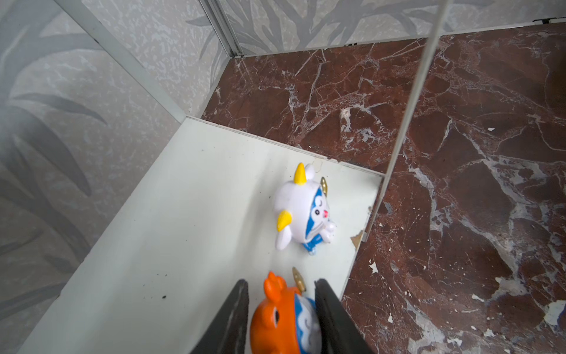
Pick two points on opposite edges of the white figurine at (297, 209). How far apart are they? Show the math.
True size ~ 2.5 cm
Opposite edges: (274, 210), (328, 208)
Apparent size = sqrt((328 - 274)**2 + (210 - 208)**2) = 54 px
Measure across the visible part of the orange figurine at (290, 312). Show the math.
True size ~ 2.4 cm
Opposite edges: (254, 312), (315, 312)
Apparent size = 315 - 254 = 61 px
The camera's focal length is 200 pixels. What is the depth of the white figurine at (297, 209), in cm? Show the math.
Distance = focal length * true size / apparent size = 200 * 2.5 / 54 = 9.3 cm
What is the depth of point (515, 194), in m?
0.24
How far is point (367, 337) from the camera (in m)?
0.22
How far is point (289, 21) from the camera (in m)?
0.49
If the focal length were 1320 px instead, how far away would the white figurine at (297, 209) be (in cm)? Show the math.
Distance = focal length * true size / apparent size = 1320 * 2.5 / 54 = 61.1 cm
